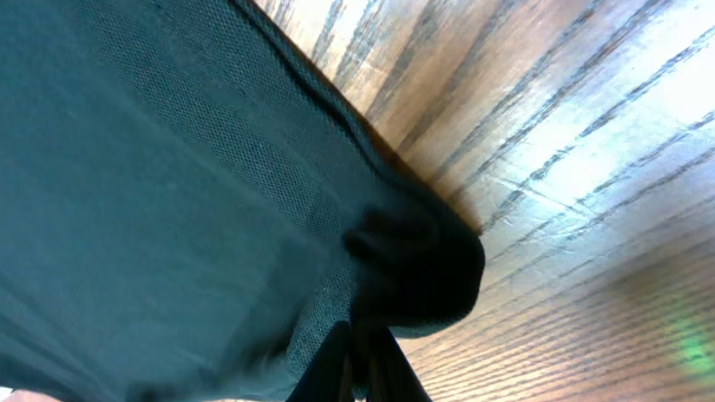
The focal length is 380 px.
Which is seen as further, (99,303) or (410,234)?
(99,303)

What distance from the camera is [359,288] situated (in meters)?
0.122

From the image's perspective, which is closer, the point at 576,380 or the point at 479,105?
the point at 479,105

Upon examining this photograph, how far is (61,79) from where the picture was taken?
0.371ft

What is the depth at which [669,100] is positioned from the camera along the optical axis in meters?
0.070

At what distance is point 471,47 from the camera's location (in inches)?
2.97

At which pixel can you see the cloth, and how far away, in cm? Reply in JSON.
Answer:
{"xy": [162, 192], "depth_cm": 13.7}

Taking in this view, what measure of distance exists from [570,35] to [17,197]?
22.2 cm

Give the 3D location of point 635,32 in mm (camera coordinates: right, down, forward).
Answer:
(48, -29, 65)

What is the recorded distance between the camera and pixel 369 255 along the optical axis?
11.6 cm

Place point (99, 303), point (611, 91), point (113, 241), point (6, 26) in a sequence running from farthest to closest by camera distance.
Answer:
point (99, 303) → point (113, 241) → point (6, 26) → point (611, 91)

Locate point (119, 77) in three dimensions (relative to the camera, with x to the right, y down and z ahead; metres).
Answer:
(-0.065, -0.034, 0.104)

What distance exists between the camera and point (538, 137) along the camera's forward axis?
0.272 feet

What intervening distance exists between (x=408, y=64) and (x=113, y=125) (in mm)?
96

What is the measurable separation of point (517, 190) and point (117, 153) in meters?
0.127

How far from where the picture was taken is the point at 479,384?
16.0cm

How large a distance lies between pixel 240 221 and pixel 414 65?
0.083m

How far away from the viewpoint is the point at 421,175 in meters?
0.099
